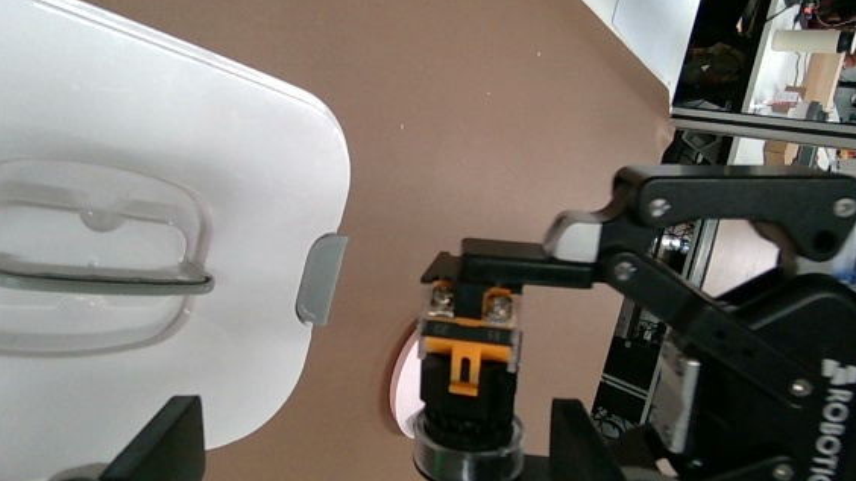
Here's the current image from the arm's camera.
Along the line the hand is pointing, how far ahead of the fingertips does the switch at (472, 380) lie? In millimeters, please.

30mm.

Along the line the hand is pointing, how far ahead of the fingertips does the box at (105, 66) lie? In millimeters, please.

122mm.

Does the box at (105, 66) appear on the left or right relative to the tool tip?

Easy: left.

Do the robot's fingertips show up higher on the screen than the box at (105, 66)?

No.

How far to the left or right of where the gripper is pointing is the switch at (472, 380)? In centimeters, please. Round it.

Maybe 3cm to the right.

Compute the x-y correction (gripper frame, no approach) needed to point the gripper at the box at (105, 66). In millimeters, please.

You'd move 135mm to the left and 119mm up.

